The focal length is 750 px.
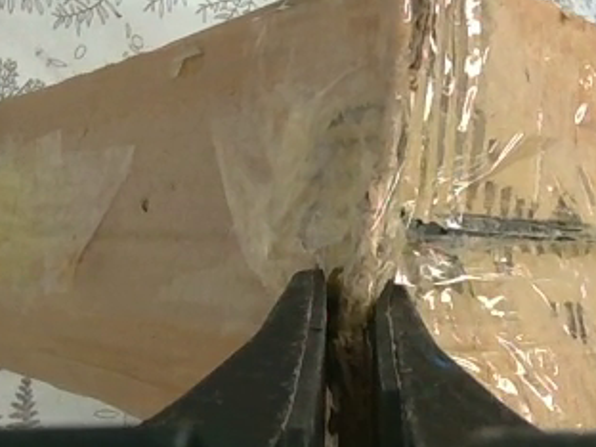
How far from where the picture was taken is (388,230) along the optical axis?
5.31 inches

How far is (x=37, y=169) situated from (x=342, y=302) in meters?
0.16

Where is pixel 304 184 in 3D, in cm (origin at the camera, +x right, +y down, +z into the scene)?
(0.2, -0.8, 14.9)

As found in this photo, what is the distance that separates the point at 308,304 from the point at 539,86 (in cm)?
7.8

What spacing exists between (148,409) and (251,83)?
8.3 centimetres

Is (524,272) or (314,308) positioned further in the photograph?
(524,272)

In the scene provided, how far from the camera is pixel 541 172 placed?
164mm

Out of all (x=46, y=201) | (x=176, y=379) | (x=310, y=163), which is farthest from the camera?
(x=46, y=201)

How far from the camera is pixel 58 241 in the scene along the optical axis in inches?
9.32

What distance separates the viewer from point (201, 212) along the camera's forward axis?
17.7 centimetres

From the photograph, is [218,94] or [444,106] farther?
[218,94]

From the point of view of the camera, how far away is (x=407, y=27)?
13.7cm

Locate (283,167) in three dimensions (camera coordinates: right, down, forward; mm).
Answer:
(-3, -12, 156)

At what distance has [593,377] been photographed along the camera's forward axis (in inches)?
7.10

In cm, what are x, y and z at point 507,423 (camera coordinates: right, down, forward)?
(2.2, 2.1, 7.9)

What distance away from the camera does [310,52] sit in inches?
6.09

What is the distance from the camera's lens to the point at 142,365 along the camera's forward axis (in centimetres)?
19.1

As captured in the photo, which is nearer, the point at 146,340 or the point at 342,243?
the point at 342,243

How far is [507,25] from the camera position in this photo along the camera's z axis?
0.16 m

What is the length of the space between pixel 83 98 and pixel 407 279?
0.14 metres

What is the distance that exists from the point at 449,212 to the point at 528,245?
3.0cm

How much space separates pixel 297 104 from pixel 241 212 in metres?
0.03

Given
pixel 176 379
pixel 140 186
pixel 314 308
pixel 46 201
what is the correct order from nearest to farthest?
pixel 314 308 → pixel 176 379 → pixel 140 186 → pixel 46 201
